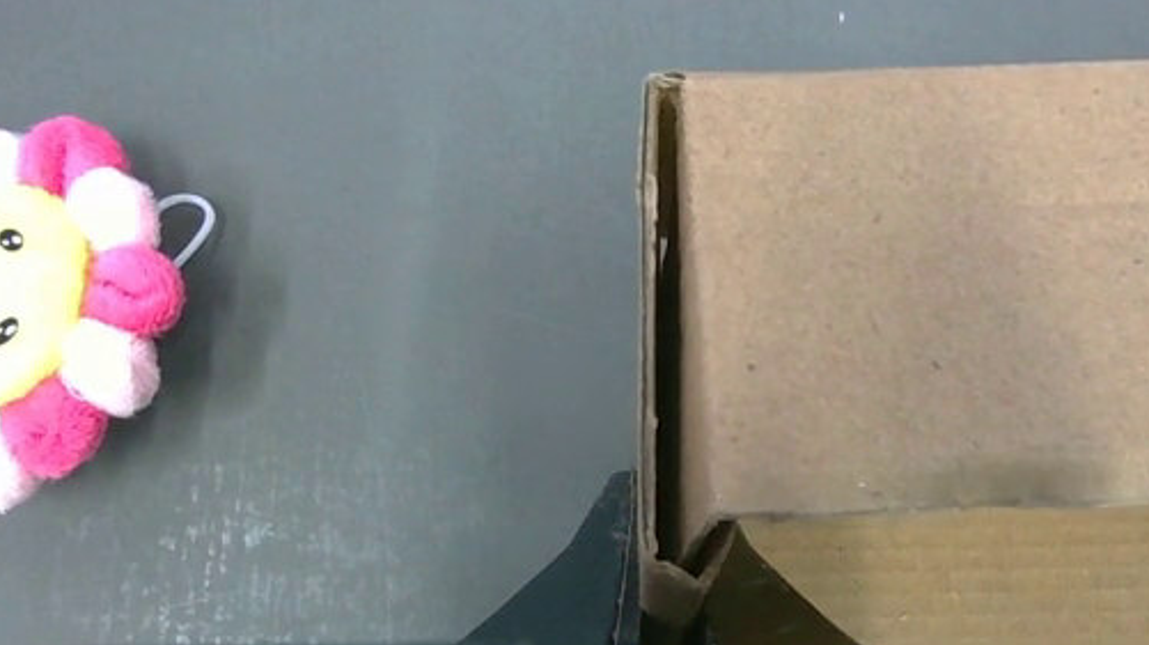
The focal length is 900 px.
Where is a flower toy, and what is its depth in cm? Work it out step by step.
Position in the image: (49, 288)
Endpoints: (50, 120), (50, 478)
Span in pixels = 478 - 120 = 358 px
Actual span ≈ 6.3 cm
Distance from the camera = focal length × actual span / span in pixels = 900 × 6.3 / 358 = 15.8 cm
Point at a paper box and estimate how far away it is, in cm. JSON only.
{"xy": [1012, 345], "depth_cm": 7.4}
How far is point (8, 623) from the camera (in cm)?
16.1
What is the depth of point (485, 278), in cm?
17.3
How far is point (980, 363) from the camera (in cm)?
7.3
